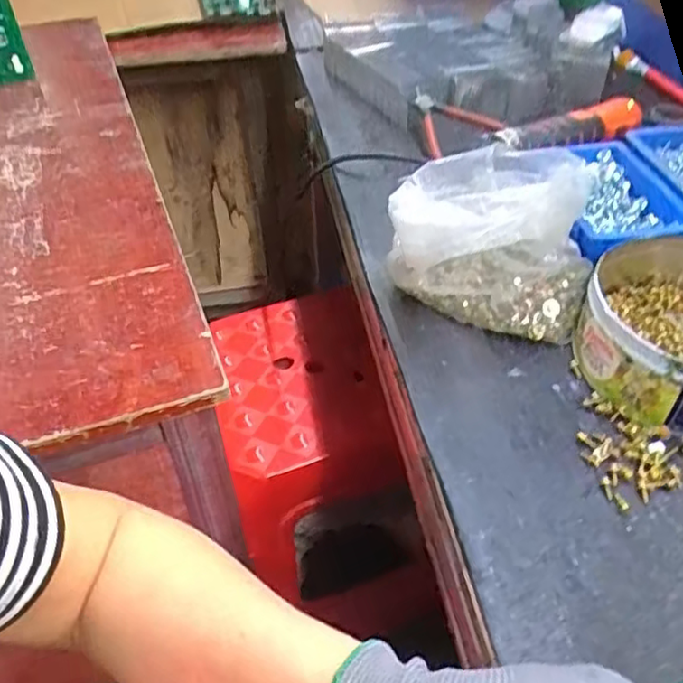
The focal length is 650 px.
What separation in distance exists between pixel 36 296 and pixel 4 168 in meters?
0.218

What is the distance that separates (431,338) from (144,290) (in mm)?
220

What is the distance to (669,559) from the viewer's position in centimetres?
37.0

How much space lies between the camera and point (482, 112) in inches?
30.46

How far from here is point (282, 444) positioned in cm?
75.7

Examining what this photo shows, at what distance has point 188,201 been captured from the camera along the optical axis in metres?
1.322

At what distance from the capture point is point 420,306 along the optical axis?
539mm

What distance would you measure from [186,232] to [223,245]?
3.56 inches

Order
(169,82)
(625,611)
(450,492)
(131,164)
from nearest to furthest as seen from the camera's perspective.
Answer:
(625,611), (450,492), (131,164), (169,82)

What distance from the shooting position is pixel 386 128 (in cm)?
77.5

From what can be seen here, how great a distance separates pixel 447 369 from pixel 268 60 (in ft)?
2.680

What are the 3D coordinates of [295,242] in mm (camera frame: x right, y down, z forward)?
(-99, -214, 1412)

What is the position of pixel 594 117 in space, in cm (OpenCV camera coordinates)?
(26.6, -23.5, 68.5)

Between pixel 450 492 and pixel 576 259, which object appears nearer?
pixel 450 492

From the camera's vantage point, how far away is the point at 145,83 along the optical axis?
1026mm

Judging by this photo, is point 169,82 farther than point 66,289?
Yes

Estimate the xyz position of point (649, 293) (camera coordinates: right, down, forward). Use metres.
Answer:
(0.245, -0.039, 0.520)

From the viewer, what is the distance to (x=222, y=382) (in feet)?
1.342

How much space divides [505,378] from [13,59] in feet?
2.146

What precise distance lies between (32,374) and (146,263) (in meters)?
0.124

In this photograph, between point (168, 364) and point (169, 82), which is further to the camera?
point (169, 82)

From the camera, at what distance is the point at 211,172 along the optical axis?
1272mm

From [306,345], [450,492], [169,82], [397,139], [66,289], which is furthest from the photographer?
[169,82]
